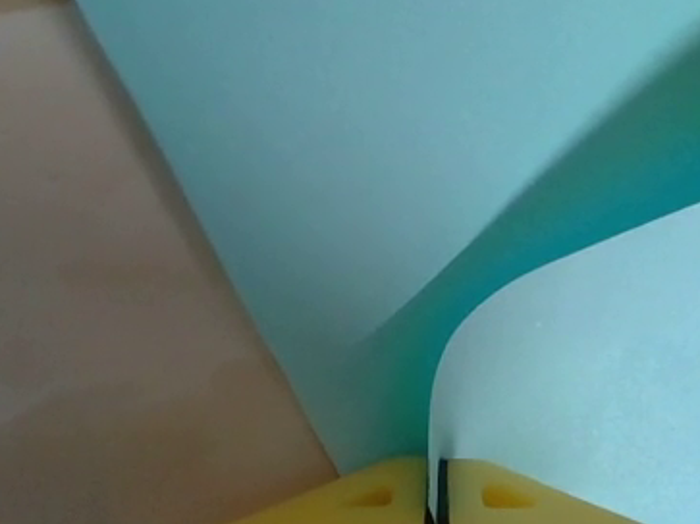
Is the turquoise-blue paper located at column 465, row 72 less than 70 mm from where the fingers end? Yes
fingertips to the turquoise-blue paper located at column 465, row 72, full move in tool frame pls 3 mm right / 51 mm up / 9 mm forward
